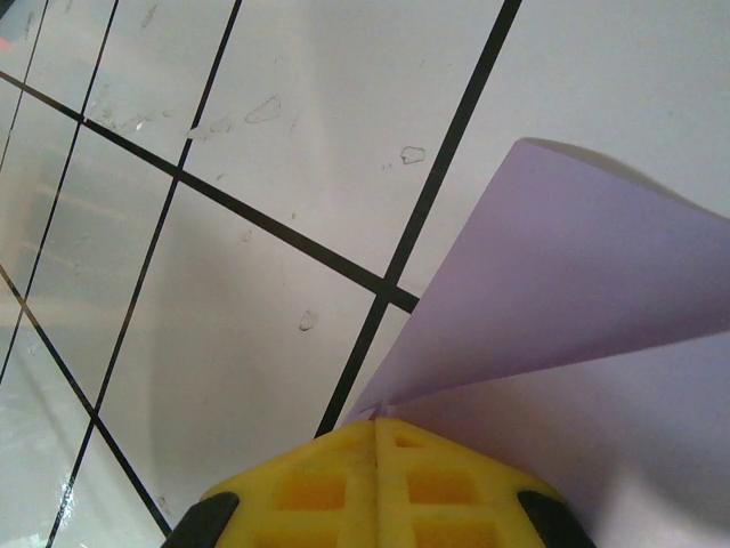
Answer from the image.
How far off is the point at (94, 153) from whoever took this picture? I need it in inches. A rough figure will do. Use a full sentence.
Relative to the camera, the point at (94, 153) sits at a depth of 8 in.
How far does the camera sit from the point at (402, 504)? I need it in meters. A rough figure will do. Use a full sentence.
The camera is separated from the point at (402, 504) by 0.06 m.
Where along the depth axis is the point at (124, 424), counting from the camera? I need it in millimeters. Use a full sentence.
From the viewpoint of this photo, the point at (124, 424) is 161 mm away.
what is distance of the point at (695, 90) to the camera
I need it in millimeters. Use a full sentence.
Measured from the camera, the point at (695, 90) is 72 mm away.
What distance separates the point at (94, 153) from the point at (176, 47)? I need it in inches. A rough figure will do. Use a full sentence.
The vector from the point at (94, 153) to the point at (176, 47) has a length of 3 in.
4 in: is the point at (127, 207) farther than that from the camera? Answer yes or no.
yes
